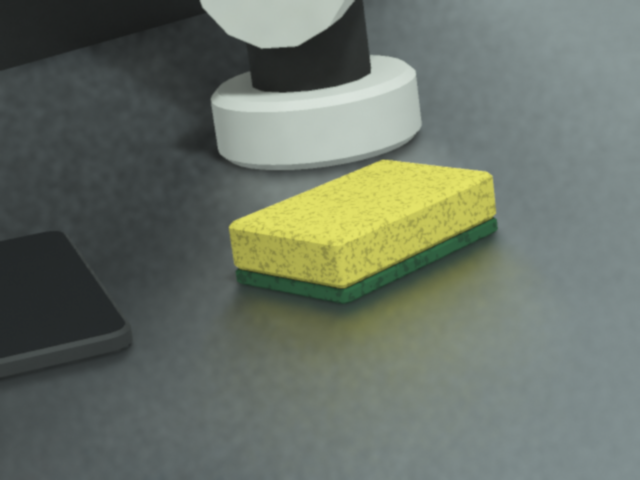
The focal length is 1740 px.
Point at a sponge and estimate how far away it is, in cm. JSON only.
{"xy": [363, 230], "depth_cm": 66.9}
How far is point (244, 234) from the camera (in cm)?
69.4
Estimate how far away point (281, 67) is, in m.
0.869
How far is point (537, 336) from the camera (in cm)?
60.9
